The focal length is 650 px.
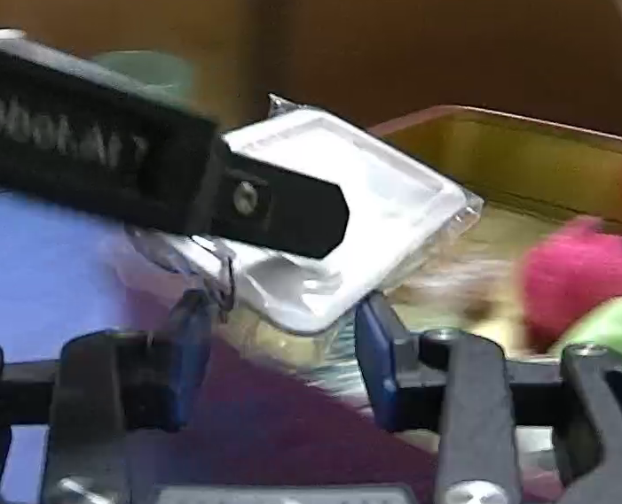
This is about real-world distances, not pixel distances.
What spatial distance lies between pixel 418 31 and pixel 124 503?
51.7 cm

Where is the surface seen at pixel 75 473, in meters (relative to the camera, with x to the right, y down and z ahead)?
(-0.024, 0.024, 0.064)

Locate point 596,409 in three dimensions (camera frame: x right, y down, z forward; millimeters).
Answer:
(36, 21, 77)

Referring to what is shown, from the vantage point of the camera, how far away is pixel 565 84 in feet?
1.754

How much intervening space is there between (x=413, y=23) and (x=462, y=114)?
110 mm

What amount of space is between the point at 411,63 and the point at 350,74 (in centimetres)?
5.2

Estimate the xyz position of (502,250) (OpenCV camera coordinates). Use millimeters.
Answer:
(119, 1, 403)

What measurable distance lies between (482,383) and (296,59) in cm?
48.8

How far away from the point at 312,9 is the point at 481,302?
0.313 metres

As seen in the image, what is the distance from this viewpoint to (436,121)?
0.451 meters

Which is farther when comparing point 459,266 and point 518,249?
point 518,249

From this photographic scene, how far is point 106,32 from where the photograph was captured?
1.863 ft

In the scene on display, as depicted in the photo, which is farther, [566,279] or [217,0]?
[217,0]

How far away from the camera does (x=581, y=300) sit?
0.958 feet

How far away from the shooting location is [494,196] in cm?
47.5

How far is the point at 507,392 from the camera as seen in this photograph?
0.084m

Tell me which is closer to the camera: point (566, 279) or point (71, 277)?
point (566, 279)

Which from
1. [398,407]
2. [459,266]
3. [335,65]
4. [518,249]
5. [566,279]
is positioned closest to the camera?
[398,407]

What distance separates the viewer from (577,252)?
30.2 cm

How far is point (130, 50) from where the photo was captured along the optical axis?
52.0cm

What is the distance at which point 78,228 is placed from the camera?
43.9cm

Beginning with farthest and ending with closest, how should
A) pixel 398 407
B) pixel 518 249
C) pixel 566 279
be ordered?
1. pixel 518 249
2. pixel 566 279
3. pixel 398 407

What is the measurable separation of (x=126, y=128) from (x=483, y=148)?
0.413 meters
